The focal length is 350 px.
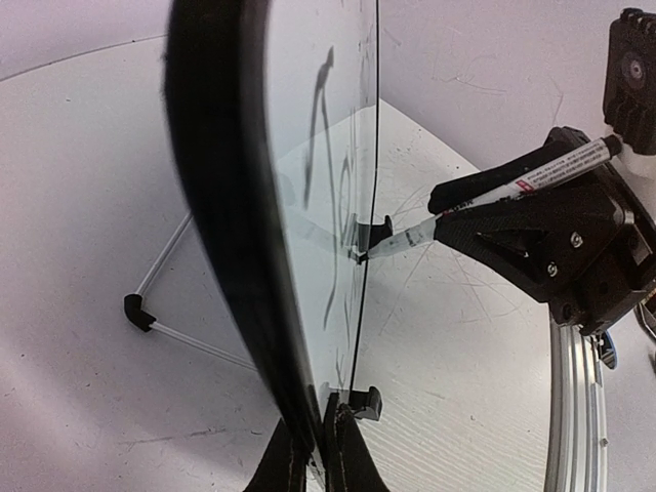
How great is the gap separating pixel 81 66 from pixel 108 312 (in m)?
0.342

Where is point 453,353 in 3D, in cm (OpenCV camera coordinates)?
(12.0, 10.1, 28.4)

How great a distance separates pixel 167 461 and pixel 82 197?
200 millimetres

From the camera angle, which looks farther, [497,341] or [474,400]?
[497,341]

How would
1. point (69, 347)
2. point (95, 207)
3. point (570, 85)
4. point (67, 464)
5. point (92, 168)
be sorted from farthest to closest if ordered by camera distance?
point (570, 85) → point (92, 168) → point (95, 207) → point (69, 347) → point (67, 464)

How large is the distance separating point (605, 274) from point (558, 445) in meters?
0.251

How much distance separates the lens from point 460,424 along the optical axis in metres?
0.238

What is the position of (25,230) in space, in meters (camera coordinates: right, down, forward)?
(-0.211, -0.007, 0.189)

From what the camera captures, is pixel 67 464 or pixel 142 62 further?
pixel 142 62

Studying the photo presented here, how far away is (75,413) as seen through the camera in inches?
5.57

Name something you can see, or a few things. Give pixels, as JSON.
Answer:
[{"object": "thin wire leg", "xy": [192, 340]}]

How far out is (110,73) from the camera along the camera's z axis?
0.345 metres

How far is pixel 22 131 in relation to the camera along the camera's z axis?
0.235 m

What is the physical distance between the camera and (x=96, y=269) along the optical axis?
0.201 metres

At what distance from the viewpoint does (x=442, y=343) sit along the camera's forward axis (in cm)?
28.7

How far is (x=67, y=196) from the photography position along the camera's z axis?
222mm

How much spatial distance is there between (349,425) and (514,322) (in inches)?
13.97

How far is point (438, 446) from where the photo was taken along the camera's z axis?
21.8cm
